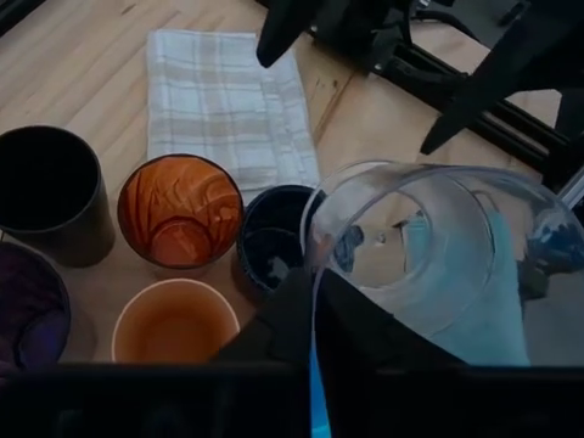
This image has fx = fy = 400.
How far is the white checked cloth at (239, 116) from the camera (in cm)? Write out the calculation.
True span ≈ 19.7 cm
Opposite edges: (149, 116), (307, 116)
Span in the image = 307 - 149 = 158 px
Distance = focal length · true span / span in the image = 400 · 19.7 / 158 = 49.9 cm
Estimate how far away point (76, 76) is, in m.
0.48
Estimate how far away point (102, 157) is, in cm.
44.9
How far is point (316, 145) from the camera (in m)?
0.52
